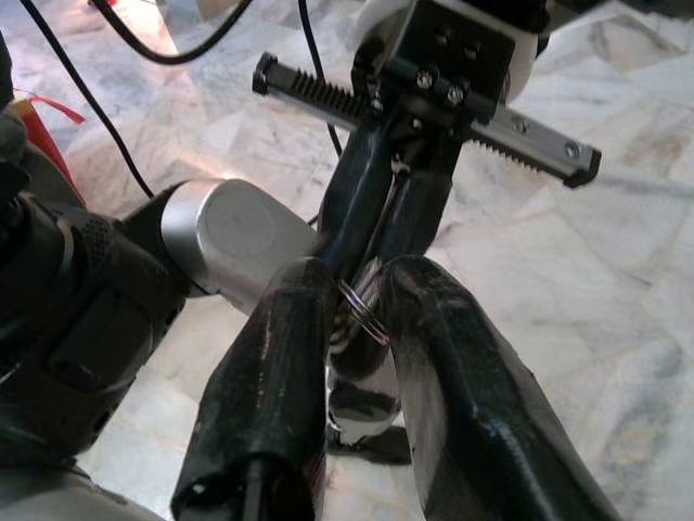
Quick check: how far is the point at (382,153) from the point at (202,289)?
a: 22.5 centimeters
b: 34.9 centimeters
a
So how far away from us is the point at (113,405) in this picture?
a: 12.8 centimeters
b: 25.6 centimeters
b
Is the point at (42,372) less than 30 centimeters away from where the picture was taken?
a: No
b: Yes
b
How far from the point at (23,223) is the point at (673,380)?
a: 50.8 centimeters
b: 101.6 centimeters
b
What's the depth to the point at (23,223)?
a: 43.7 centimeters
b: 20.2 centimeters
b
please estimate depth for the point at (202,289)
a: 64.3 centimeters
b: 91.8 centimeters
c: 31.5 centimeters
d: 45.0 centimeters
c
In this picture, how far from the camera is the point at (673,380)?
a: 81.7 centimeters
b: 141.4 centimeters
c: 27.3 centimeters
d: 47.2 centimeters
a
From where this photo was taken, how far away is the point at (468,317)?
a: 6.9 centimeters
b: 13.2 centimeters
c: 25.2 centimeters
a
